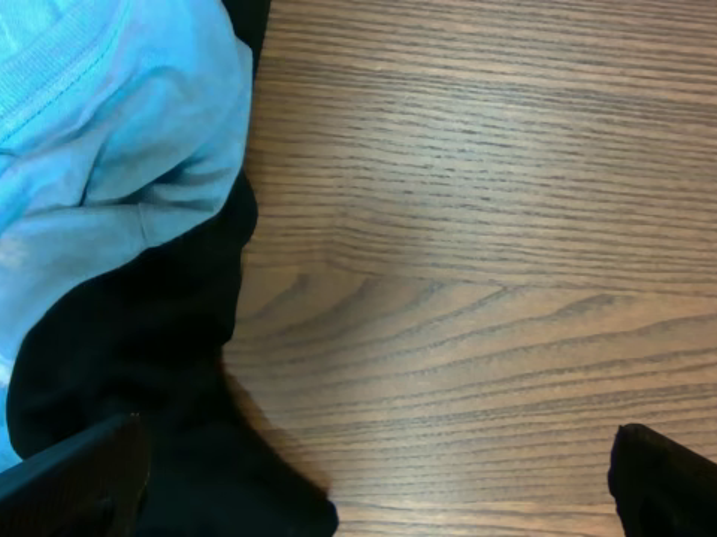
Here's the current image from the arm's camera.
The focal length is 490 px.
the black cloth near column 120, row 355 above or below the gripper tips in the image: above
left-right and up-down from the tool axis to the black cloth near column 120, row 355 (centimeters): left 10.6 and down 4.6
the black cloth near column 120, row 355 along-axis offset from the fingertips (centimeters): 9.0
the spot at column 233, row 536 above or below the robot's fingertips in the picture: below
